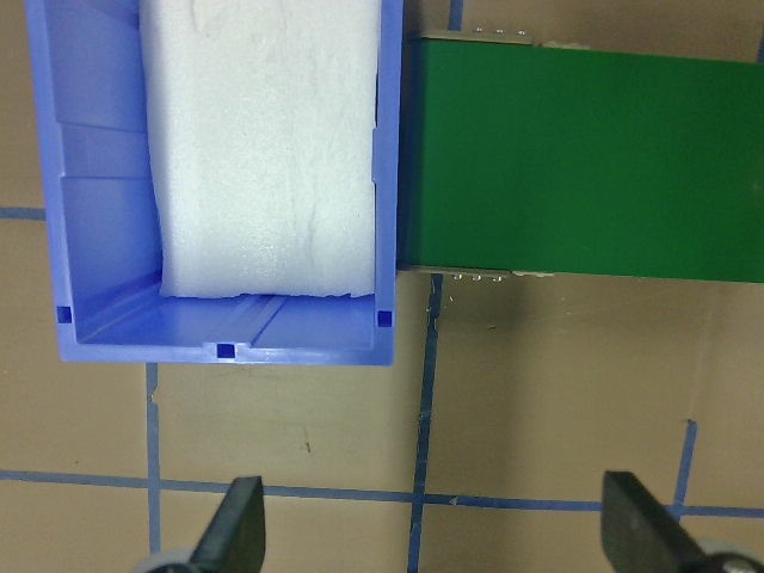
> Horizontal alignment with the blue bin near x=72, y=240 requires moving which way, left or right?
(A) left
(B) right
(A)
> Determine the vertical component, in the gripper camera image, of the blue bin near x=72, y=240's offset from the gripper's pointing line.
(A) 6.7 cm up
(B) 6.7 cm down
(A)
> how far ahead along the gripper direction is the blue bin near x=72, y=240
(A) 17.3 cm
(B) 35.8 cm
(A)
